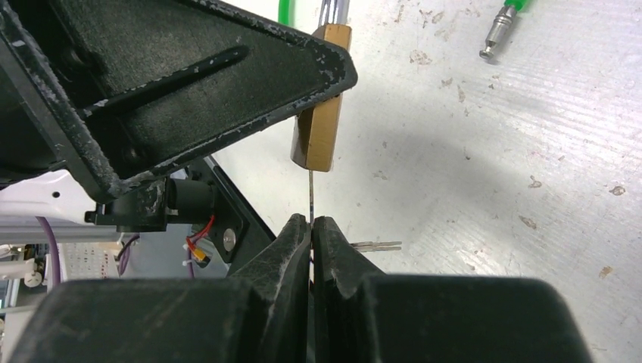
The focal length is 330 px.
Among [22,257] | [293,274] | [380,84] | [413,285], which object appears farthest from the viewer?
[22,257]

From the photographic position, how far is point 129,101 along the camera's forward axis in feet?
0.307

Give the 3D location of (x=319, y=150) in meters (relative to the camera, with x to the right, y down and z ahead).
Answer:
(0.000, -0.011, 0.120)

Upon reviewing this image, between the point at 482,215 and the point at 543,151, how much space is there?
0.172ft

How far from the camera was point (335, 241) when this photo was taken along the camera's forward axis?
10.7 cm

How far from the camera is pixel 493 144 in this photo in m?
0.216

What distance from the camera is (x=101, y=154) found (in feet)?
0.286

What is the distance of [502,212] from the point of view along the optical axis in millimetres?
208

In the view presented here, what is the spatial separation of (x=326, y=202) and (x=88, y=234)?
0.604m

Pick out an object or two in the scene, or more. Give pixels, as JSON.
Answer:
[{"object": "key", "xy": [310, 193]}]

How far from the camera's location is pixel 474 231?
21.9 cm

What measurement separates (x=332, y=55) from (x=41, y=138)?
0.113 metres

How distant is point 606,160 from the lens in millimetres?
174

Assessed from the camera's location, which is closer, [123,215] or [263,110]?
[263,110]

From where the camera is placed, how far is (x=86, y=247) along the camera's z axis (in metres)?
0.705

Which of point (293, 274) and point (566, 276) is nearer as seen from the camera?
point (293, 274)

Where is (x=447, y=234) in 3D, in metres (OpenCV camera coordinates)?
(0.091, 0.038, 0.232)

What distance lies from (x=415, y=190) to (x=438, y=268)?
0.196 feet
